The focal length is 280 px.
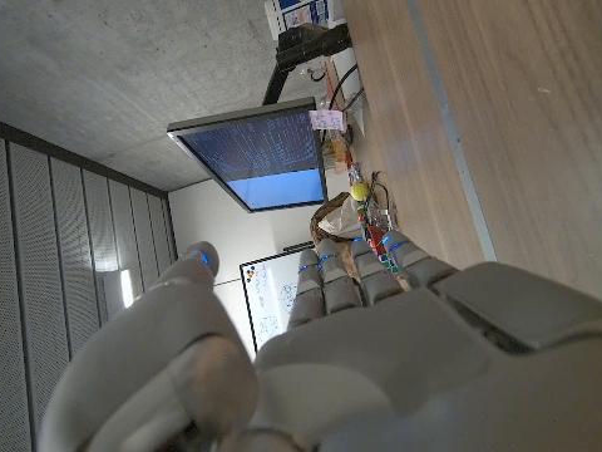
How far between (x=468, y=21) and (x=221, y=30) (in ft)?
4.058

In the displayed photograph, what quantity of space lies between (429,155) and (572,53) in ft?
0.599

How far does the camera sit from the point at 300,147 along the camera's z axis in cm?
78.1

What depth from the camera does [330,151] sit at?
5.581 feet

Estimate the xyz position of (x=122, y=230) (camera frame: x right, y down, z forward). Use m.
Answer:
(-1.262, 0.031, 1.899)

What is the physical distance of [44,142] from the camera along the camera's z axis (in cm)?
149.3

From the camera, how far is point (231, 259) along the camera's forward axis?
2.479 metres

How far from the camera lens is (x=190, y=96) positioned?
148.3 centimetres

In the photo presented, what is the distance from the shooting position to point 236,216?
251.6 cm

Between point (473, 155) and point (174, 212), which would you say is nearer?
point (473, 155)

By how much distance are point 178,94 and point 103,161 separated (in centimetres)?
82.0

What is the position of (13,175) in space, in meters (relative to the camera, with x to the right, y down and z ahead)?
(-1.403, -0.226, 1.299)

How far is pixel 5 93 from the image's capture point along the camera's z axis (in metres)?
1.186

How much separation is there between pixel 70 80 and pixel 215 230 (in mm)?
1462

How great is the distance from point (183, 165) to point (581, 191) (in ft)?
7.567

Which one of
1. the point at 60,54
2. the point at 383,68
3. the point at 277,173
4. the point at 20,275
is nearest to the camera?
the point at 383,68

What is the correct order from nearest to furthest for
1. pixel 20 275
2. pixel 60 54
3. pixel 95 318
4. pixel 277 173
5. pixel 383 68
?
pixel 383 68, pixel 277 173, pixel 60 54, pixel 20 275, pixel 95 318

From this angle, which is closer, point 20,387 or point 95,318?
point 20,387

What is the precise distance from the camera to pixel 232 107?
1662 millimetres

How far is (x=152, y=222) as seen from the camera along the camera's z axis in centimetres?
223.7

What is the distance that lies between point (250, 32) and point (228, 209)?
4.964 ft

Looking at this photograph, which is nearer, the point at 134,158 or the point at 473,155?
the point at 473,155

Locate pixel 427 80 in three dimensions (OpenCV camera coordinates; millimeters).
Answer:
(122, -129, 284)
